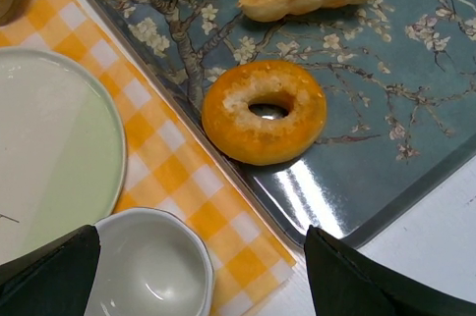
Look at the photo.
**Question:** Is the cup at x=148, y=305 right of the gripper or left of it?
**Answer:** Left.

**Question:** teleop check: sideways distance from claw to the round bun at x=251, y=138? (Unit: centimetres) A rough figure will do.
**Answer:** Right 3 centimetres.

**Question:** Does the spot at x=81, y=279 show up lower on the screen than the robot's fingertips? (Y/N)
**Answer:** Y.

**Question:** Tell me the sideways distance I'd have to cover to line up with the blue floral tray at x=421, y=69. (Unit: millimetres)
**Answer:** Right 182 millimetres.

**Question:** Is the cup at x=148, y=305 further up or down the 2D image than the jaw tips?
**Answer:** Down.

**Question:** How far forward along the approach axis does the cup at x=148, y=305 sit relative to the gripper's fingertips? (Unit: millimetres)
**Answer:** About 24 millimetres.

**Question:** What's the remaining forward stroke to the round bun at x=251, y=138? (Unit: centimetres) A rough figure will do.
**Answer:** About 14 centimetres.

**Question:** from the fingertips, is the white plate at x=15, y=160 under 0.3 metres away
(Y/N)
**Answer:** Y.

